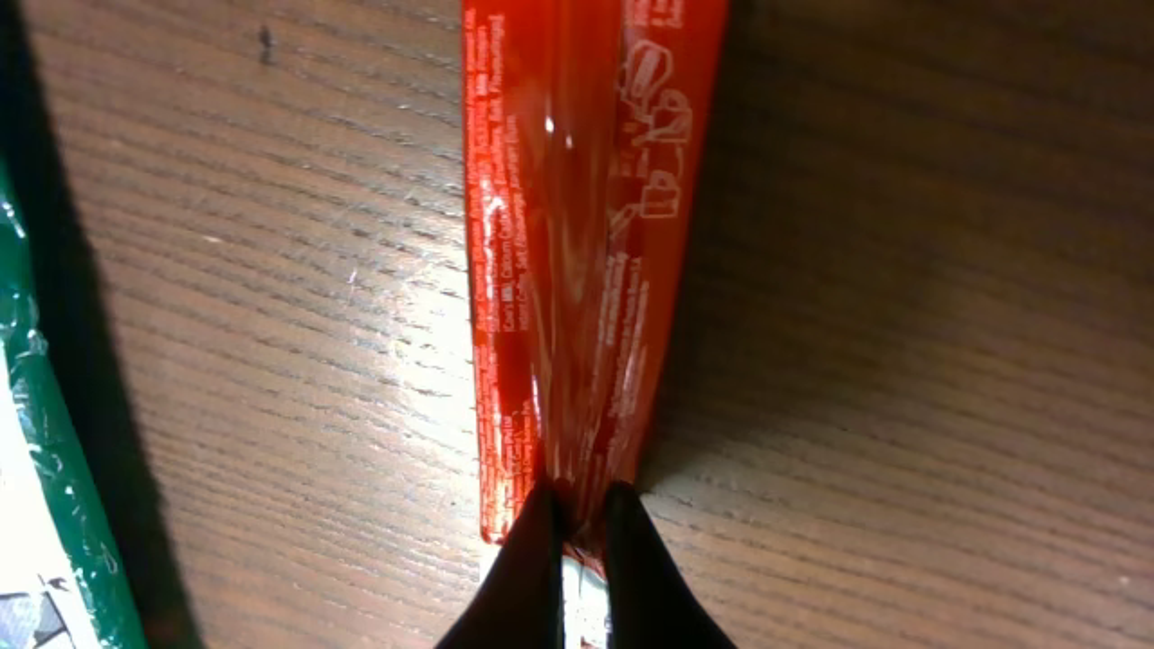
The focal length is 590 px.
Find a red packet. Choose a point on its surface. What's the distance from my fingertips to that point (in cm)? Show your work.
Where the fingertips would meet: at (570, 536), depth ≈ 9.5 cm
Red packet: at (586, 69), depth ≈ 6.4 cm
Forward = object depth - fingertip depth = 6.4 - 9.5 = -3.1 cm
Right of the fingertips ≈ 0.2 cm
Down from the fingertips ≈ -6.3 cm
Total distance = sqrt(forward^2 + right^2 + down^2) = sqrt((-3.1)^2 + 0.2^2 + (-6.3)^2) = 7.0 cm
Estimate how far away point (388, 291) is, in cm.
9.1
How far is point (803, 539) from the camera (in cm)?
10.0
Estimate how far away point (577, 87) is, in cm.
6.5
